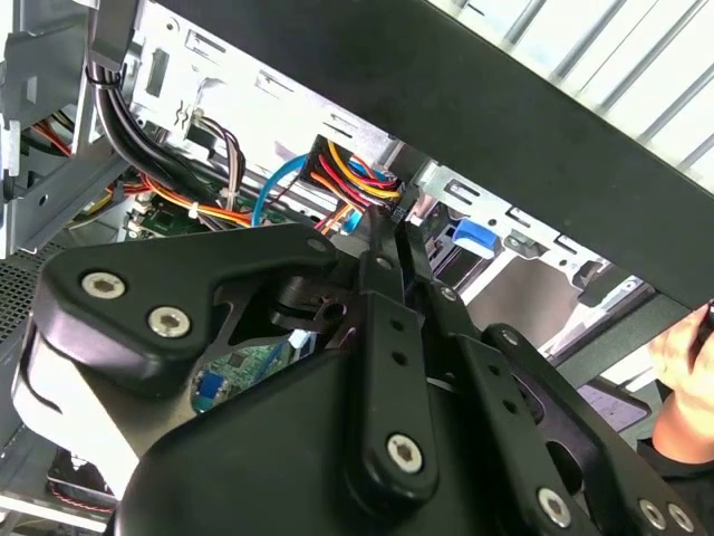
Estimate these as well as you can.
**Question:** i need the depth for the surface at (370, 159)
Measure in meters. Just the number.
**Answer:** 0.145

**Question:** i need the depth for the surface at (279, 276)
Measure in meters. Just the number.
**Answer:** 0.104

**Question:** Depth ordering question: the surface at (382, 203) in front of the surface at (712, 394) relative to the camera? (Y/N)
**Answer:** Y

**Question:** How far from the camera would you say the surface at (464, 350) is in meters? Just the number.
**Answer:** 0.100

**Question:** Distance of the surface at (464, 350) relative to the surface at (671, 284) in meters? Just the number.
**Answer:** 0.109

